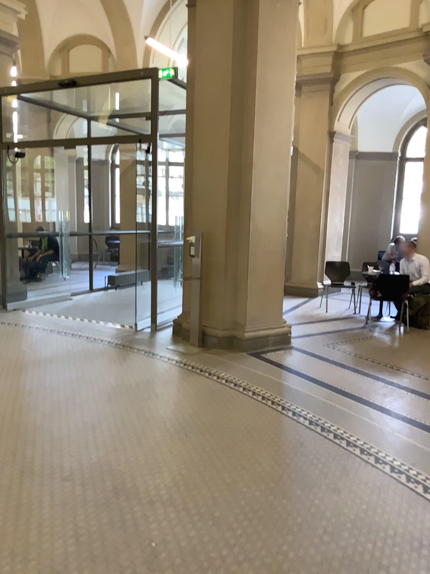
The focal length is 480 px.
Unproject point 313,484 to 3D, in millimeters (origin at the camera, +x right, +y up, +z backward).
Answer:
(565, -1150, -2754)

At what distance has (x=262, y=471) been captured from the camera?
2887 mm

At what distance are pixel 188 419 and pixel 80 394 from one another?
102 centimetres

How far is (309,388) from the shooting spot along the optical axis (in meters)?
4.38

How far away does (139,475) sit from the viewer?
2797mm

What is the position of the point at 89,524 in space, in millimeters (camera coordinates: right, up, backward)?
(-625, -1183, -2355)

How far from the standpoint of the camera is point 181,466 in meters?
2.91

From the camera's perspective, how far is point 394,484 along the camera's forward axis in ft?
9.14

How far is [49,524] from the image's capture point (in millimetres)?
2344

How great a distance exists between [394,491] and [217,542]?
112 cm

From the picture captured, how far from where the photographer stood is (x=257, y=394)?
4.16 metres

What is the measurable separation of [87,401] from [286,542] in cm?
214

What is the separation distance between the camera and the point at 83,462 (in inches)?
115

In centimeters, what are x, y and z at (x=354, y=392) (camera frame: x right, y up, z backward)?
(124, -96, -428)

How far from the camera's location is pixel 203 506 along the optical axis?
2510 mm
